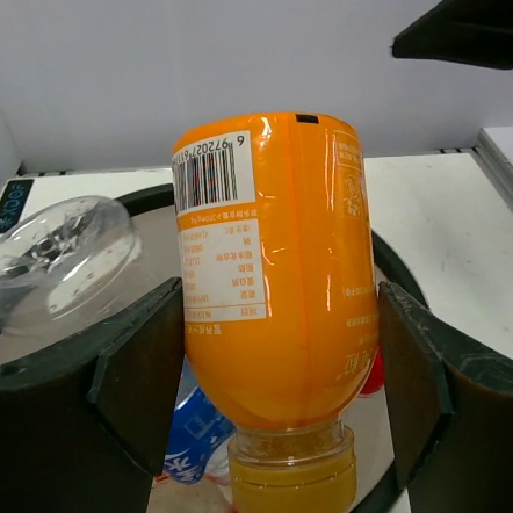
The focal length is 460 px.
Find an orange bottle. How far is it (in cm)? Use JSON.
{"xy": [275, 293], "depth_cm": 11.4}
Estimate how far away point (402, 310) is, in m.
0.111
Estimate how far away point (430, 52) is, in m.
0.285
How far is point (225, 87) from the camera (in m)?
0.661
